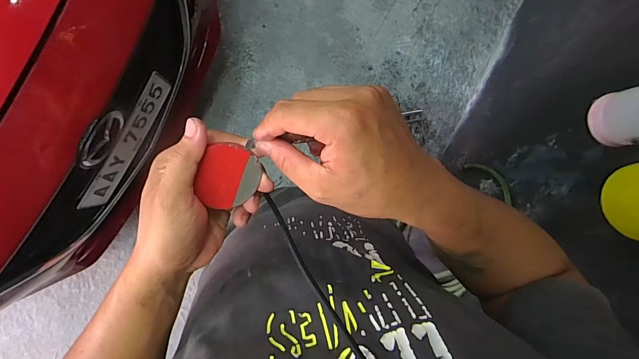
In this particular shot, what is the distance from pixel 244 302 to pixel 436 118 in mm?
1351

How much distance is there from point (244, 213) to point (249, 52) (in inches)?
50.22

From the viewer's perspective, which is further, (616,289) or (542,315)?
(616,289)

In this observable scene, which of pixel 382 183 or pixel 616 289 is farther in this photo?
pixel 616 289

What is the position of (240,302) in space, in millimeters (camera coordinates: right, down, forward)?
(-73, 115, 310)

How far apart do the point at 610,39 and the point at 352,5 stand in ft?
3.000

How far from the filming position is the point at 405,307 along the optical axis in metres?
0.264

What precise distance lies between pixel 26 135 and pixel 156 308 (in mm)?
1155

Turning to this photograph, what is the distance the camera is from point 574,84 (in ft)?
3.098

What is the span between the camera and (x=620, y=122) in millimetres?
489

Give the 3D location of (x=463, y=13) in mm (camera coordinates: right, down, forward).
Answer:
(647, -746, 1497)

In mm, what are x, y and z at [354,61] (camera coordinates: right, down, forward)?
(150, -506, 1433)

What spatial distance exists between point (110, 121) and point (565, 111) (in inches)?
45.15

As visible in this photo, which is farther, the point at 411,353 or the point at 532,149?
the point at 532,149

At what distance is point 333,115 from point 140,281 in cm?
20.5

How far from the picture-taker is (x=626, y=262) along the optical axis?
2.060ft

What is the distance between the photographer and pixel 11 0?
3.205 feet

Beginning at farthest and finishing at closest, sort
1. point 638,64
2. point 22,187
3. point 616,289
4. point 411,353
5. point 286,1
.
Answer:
point 286,1 → point 22,187 → point 638,64 → point 616,289 → point 411,353

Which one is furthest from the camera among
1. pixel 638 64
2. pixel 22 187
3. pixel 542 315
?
pixel 22 187

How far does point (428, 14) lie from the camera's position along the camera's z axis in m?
1.478

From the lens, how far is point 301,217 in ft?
1.313

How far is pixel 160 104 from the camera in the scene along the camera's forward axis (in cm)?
94.7

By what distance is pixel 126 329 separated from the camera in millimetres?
285
